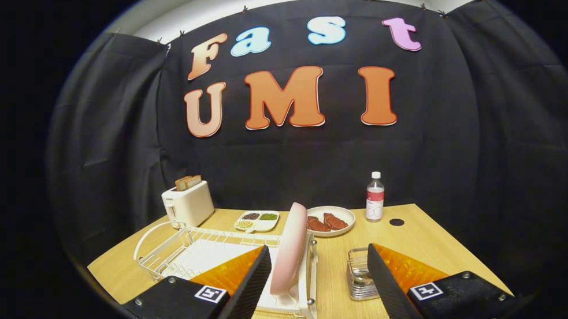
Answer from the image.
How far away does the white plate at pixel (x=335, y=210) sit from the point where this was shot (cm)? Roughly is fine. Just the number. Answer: 66
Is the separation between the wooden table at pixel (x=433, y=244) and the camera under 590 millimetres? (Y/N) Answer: Y
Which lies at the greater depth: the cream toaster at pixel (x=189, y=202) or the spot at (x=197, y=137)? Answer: spot at (x=197, y=137)
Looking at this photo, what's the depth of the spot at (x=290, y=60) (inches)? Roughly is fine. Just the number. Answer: 29
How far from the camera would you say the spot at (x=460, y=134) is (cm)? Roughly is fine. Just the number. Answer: 54
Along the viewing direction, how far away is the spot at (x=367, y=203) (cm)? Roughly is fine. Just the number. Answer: 57
